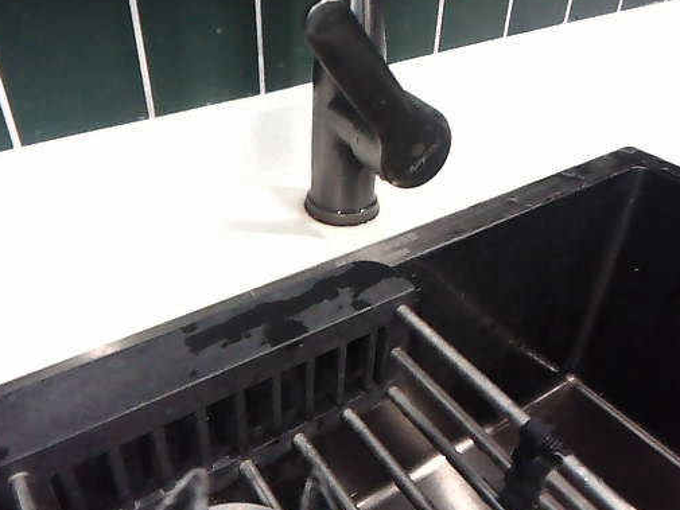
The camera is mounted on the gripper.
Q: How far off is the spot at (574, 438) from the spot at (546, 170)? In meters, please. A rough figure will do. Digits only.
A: 0.22
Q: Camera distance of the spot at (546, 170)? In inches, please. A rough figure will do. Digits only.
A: 18
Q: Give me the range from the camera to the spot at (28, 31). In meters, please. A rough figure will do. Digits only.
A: 0.31
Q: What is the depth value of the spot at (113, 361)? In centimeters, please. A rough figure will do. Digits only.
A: 27
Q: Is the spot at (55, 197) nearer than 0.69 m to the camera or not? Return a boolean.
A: True
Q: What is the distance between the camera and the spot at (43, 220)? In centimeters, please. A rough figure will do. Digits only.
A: 35
